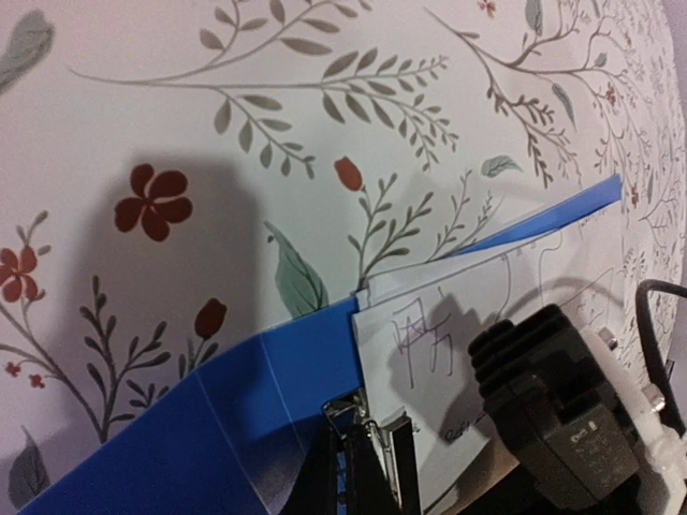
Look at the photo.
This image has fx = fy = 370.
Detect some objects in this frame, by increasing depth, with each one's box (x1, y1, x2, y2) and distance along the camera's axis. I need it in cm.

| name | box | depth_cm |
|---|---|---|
| blue folder | [20, 176, 622, 515] | 8.4 |
| white paper sheet | [367, 241, 523, 307] | 10.1 |
| white paper sheet | [354, 204, 624, 511] | 10.5 |

